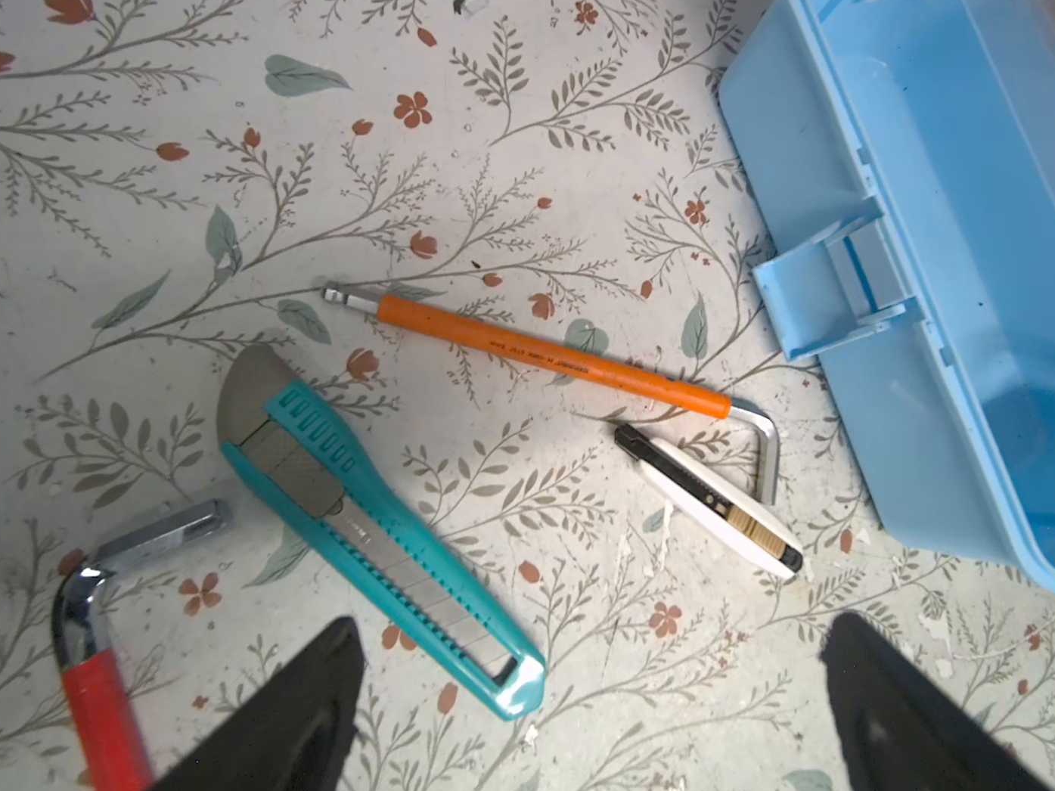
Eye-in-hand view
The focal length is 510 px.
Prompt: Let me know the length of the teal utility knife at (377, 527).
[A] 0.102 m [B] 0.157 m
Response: [B]

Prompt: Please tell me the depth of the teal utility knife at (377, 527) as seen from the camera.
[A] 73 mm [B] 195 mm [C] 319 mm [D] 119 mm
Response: [B]

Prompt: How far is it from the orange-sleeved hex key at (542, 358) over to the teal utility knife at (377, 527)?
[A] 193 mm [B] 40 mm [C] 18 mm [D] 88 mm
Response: [D]

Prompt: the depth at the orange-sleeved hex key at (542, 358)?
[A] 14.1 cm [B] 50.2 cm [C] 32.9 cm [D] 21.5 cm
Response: [D]

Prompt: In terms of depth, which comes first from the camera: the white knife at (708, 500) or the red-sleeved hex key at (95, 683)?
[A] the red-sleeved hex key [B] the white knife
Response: [A]

